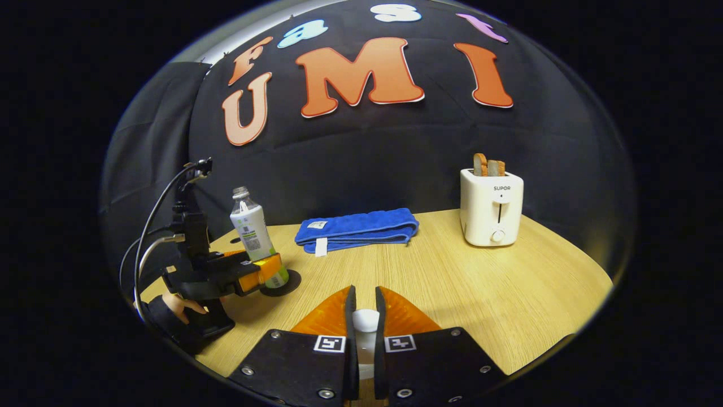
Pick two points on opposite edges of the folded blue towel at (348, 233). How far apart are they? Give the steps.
True span ≈ 34.9 cm
Opposite edges: (294, 240), (419, 225)
Apparent span = √((419 - 294)² + (240 - 225)²) = 126 px
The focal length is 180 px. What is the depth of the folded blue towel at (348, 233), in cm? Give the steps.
Distance from the camera = focal length × true span / apparent span = 180 × 34.9 / 126 = 49.9 cm
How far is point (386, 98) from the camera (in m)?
0.43
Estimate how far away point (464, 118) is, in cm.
41.7
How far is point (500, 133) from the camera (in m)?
0.41
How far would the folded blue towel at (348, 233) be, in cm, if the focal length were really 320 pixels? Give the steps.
Distance from the camera = focal length × true span / apparent span = 320 × 34.9 / 126 = 88.6 cm
